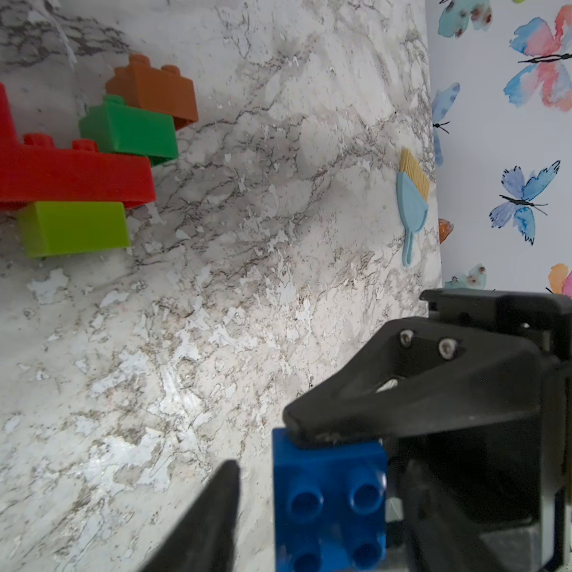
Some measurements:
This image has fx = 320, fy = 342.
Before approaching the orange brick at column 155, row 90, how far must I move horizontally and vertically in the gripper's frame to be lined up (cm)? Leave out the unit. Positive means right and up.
-8.0, +10.0

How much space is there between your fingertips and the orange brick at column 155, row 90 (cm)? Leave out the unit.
17.4

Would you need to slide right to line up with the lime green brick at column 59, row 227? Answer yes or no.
No

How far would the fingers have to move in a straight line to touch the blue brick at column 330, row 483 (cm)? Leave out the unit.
1.8

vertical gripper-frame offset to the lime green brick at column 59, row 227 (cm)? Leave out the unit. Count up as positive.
+5.2

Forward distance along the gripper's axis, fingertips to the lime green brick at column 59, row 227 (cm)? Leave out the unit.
6.2

